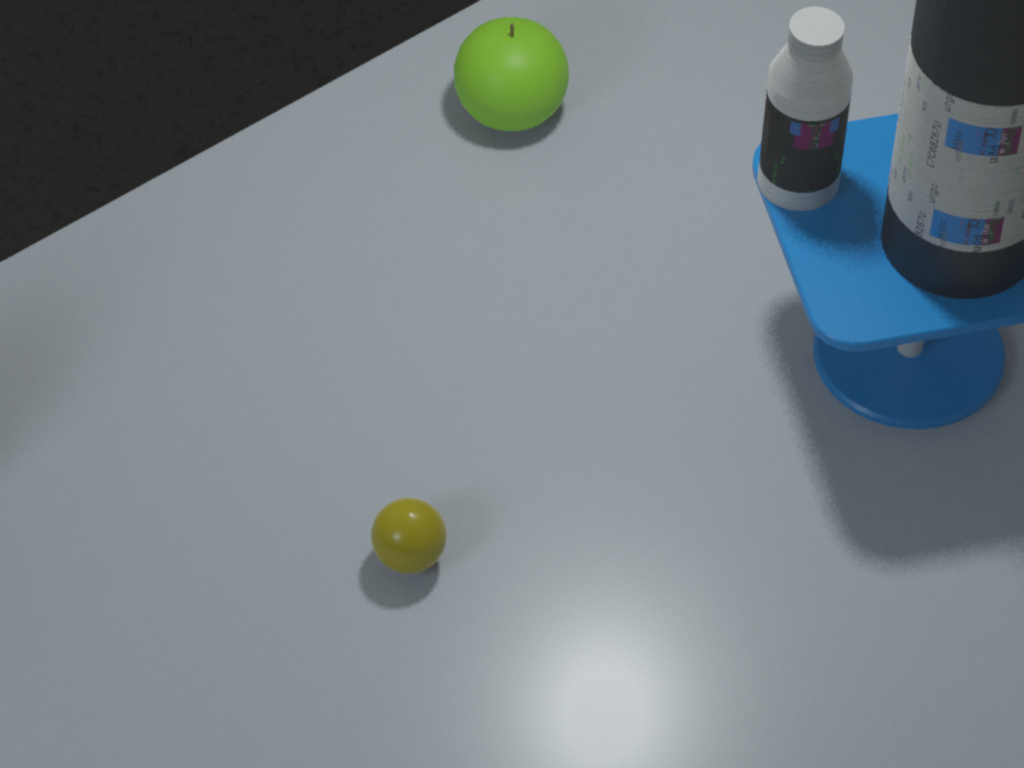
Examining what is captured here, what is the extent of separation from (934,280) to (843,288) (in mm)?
51

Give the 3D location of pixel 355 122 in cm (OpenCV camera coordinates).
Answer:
(-9.9, -16.6, 207.5)

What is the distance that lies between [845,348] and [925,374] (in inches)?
5.86

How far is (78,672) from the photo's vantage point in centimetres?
181.0

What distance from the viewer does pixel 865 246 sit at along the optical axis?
6.059ft

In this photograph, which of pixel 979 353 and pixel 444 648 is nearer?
pixel 444 648

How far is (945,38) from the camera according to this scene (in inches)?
66.28

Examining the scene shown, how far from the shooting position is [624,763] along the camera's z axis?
1777 millimetres

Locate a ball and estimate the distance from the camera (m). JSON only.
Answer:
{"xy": [408, 535], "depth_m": 1.824}

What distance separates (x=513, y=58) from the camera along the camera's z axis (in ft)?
6.637

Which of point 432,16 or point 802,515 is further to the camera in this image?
point 432,16

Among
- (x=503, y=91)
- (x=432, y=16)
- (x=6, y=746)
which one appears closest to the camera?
(x=6, y=746)

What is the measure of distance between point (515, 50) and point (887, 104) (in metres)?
0.249

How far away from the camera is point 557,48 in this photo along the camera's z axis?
204.1cm

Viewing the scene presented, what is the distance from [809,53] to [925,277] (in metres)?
0.145

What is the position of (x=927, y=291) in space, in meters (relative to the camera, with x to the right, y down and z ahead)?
(0.232, -0.052, 1.826)

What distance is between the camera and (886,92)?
2.098 metres

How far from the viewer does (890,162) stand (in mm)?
1888
